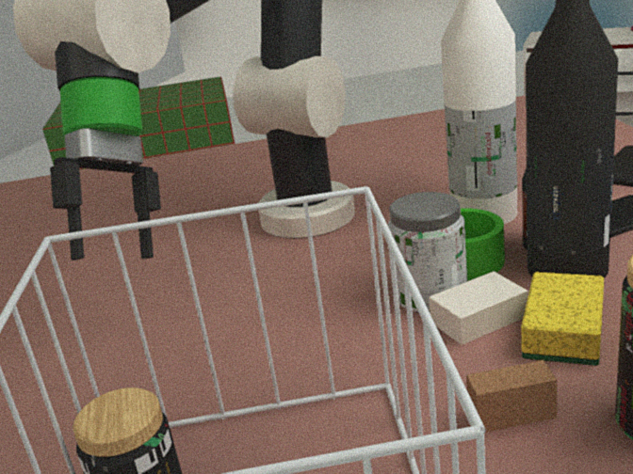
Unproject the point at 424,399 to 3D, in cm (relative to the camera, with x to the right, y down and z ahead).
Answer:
(9.4, 14.2, 63.3)

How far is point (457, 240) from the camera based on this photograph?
2.382 feet

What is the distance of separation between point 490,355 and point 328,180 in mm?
388

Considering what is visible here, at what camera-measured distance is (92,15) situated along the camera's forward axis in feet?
2.199

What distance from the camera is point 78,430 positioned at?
19.76 inches

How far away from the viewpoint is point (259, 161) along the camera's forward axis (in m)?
1.284

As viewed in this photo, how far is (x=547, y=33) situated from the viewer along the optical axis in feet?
2.257

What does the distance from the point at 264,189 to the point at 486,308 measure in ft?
1.770

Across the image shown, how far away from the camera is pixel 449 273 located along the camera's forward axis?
0.733 meters

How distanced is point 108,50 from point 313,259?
0.286 m

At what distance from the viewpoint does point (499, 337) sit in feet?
2.303

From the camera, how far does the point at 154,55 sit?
73.7 centimetres

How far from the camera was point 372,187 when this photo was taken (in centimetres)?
110.2

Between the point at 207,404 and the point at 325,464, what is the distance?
1.269 ft

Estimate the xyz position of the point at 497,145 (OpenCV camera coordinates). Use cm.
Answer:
(22.2, -11.2, 88.1)

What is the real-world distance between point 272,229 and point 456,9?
36.4 cm

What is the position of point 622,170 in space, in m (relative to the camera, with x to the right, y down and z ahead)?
(0.435, -0.094, 1.016)

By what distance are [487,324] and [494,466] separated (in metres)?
0.182
